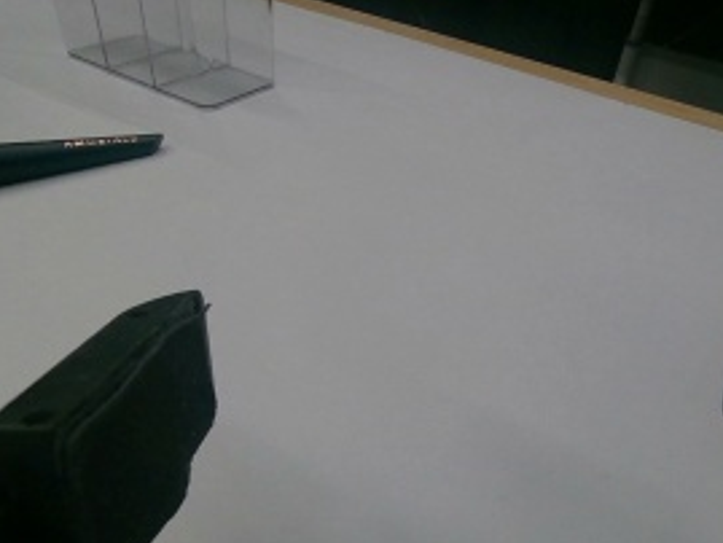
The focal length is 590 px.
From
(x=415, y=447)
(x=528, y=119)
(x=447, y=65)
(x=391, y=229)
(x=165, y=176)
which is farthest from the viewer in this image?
(x=447, y=65)

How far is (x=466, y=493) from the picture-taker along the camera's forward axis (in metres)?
0.16

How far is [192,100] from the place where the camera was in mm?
344

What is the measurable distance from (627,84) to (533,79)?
1.36 metres

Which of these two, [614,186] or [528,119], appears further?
[528,119]

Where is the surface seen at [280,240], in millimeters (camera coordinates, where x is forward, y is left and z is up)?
(251, 33, 13)

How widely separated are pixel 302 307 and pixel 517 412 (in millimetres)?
86

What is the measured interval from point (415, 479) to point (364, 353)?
0.167ft

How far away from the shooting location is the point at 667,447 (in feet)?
0.58

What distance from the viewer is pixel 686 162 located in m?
0.34

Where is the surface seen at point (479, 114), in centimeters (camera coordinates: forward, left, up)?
(37.0, -7.6, 10.1)

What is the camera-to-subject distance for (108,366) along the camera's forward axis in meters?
0.07

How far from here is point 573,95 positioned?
15.99 inches

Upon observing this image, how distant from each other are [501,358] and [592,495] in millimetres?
56

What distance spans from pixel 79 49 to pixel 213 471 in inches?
12.69

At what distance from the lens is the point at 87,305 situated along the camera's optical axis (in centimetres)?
21.4

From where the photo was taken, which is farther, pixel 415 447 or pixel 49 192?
pixel 49 192

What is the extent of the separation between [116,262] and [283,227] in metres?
0.07

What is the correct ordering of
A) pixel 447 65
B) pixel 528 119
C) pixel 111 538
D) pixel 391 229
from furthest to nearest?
pixel 447 65, pixel 528 119, pixel 391 229, pixel 111 538

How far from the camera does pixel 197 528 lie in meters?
0.15

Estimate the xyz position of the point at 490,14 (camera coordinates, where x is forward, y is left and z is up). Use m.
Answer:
(1.732, -0.391, 0.773)

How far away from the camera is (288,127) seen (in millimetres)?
334

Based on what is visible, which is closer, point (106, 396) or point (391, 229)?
point (106, 396)
